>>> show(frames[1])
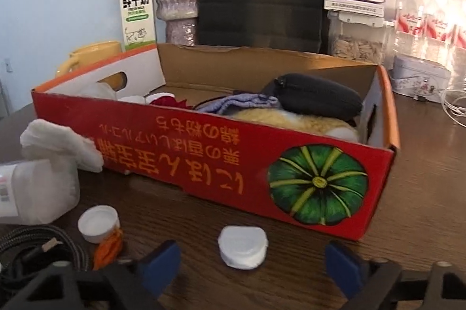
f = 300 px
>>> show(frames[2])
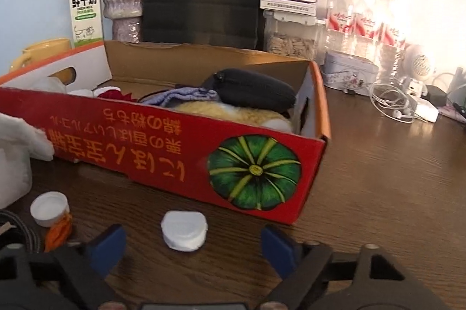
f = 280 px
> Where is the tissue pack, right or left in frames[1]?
Left
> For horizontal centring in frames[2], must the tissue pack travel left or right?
Right
